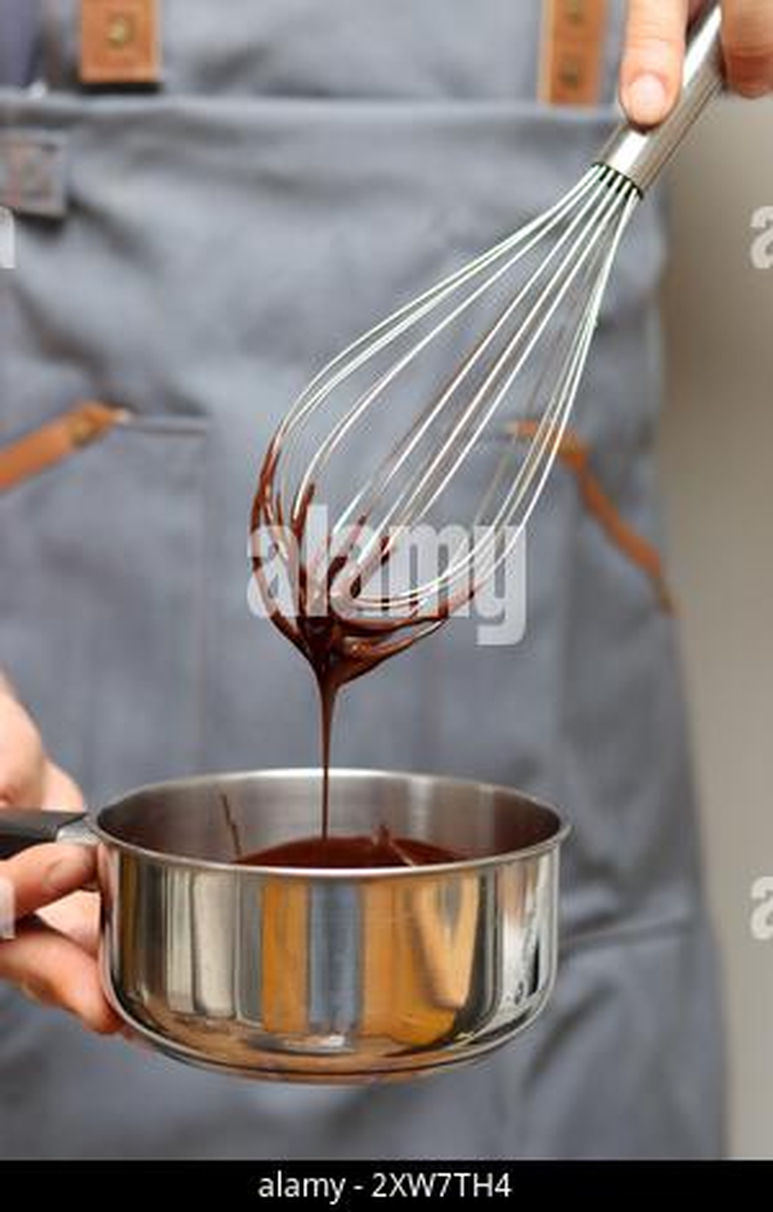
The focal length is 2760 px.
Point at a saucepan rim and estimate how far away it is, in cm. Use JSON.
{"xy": [325, 870], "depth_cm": 91.2}
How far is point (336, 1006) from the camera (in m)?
0.929
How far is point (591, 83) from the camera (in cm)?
132.7
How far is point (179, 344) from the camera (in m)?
1.303
